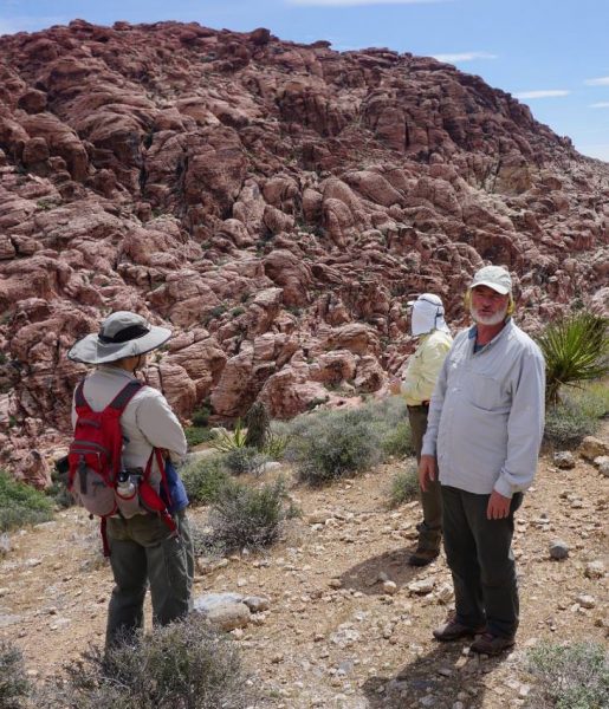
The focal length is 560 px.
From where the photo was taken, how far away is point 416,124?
50.1m

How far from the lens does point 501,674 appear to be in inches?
111

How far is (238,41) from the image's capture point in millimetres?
57062

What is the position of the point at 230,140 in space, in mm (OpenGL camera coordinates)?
(-4835, 13928, -36500)

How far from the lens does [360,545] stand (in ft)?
15.7

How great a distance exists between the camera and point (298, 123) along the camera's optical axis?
151 feet

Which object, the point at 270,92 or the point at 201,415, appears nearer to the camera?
the point at 201,415

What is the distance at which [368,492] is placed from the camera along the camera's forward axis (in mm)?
6211

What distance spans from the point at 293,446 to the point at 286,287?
21.5m

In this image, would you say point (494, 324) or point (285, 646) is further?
point (285, 646)

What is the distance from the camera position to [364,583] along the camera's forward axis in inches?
161

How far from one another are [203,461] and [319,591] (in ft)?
15.2

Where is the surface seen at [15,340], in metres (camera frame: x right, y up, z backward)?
(-11.77, 0.55, -22.95)

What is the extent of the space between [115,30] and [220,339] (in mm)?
44707

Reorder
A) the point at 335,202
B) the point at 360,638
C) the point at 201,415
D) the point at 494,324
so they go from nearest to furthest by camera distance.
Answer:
1. the point at 494,324
2. the point at 360,638
3. the point at 201,415
4. the point at 335,202

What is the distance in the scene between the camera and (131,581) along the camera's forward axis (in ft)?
9.47

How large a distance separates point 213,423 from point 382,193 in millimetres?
22819

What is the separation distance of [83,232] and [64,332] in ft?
25.8

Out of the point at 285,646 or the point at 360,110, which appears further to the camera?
the point at 360,110

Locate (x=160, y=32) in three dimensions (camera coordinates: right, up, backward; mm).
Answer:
(-14805, 33068, -57719)

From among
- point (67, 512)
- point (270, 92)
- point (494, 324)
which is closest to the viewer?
point (494, 324)

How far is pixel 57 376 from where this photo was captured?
22672mm

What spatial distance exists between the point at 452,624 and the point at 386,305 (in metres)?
28.3
